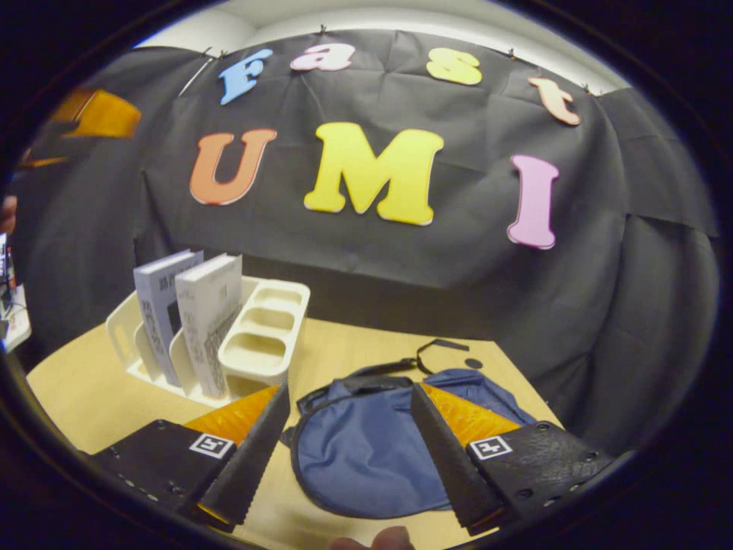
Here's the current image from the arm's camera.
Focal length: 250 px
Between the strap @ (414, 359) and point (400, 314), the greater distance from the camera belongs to point (400, 314).
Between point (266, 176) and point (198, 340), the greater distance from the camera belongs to point (266, 176).
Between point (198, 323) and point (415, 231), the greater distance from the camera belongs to point (415, 231).
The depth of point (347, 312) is 740 millimeters.
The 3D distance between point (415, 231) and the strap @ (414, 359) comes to 377 millimeters.
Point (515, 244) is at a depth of 631 millimeters.
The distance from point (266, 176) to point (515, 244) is 757 millimeters.
